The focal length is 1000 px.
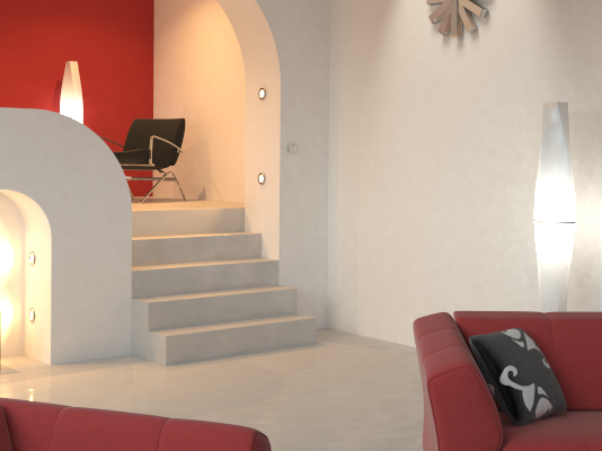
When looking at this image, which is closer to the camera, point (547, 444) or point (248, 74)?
point (547, 444)

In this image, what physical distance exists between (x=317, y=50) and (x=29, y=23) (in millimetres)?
3262

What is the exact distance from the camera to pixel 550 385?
4073 millimetres

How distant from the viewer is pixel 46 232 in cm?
701

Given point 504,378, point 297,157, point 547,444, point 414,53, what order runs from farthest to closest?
point 297,157
point 414,53
point 504,378
point 547,444

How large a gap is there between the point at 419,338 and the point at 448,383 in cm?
59

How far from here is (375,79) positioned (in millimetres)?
7838

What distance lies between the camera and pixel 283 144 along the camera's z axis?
26.5ft

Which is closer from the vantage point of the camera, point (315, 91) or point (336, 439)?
point (336, 439)

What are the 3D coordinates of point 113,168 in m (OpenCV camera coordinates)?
(-1.33, -0.41, 7.19)

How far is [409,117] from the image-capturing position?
7.54 meters

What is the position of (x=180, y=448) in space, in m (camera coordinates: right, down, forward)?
(-0.32, 0.60, 2.79)

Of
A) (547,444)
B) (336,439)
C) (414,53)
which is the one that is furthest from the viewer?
(414,53)

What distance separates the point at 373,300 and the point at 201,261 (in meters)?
1.40

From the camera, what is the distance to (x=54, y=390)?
626 centimetres

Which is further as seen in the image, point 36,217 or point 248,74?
point 248,74

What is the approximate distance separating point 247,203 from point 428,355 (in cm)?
468

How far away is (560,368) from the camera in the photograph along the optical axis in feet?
14.0

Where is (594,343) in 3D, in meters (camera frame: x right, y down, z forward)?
(1.27, 0.51, 4.29)

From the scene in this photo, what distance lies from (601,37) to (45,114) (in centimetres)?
371

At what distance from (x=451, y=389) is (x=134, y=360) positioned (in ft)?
12.8

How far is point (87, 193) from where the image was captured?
7089 mm

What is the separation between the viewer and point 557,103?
591 centimetres
